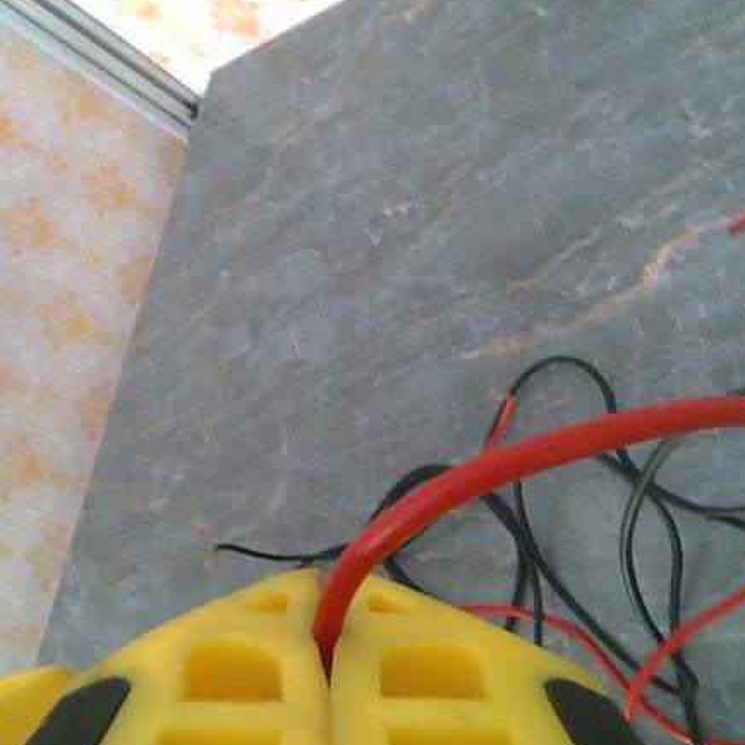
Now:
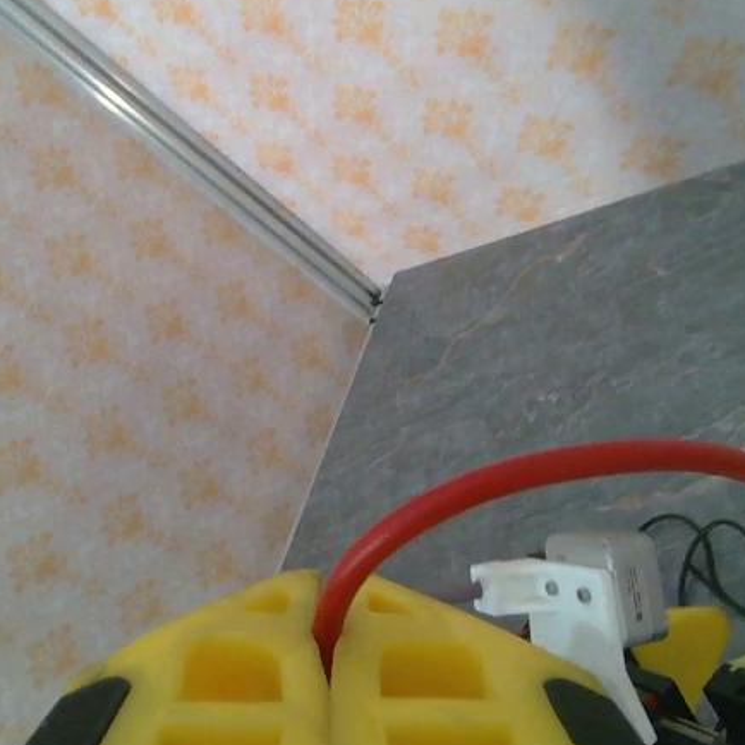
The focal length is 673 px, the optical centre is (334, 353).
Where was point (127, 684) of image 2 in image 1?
on the gripper
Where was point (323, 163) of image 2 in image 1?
out of view
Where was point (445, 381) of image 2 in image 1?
[271, 204]
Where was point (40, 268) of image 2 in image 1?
out of view
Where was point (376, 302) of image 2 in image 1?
[195, 114]
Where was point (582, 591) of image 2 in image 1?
hidden
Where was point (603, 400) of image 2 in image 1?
[467, 204]
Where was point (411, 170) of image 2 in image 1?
out of view
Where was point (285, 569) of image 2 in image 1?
[102, 463]
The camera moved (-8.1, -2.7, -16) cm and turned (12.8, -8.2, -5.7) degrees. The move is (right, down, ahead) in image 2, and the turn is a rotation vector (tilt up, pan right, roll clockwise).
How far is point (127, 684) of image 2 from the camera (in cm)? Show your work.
Same point in image 1: it moves with the camera, so can't triangulate
Depth ≈ 6.3 cm
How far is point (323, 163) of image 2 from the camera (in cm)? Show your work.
Same point in image 1: out of view, so can't triangulate
Depth ≈ 76.1 cm
